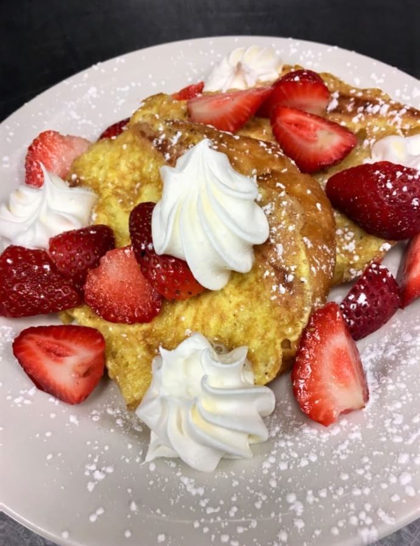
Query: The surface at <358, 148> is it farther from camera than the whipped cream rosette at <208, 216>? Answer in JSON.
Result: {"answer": true}
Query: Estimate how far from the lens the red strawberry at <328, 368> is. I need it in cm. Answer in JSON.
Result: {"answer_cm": 28.4}
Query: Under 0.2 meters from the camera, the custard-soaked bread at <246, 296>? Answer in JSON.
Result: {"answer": false}
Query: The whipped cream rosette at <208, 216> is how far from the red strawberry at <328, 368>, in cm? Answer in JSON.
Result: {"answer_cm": 6.6}
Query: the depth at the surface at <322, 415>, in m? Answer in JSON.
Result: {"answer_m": 0.282}
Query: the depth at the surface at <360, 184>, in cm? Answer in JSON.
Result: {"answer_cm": 31.2}
